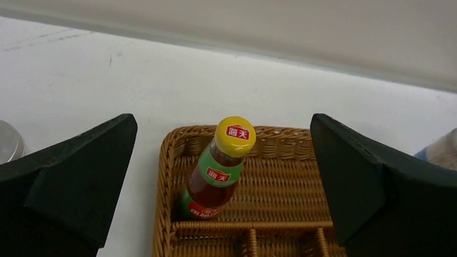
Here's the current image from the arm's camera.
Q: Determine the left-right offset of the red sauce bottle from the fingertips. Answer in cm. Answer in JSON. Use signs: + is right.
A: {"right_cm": -1.3}
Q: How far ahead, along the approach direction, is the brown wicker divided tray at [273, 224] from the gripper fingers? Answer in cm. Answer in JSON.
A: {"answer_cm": 1.4}
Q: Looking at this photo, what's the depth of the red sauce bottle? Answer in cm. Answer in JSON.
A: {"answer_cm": 26.9}
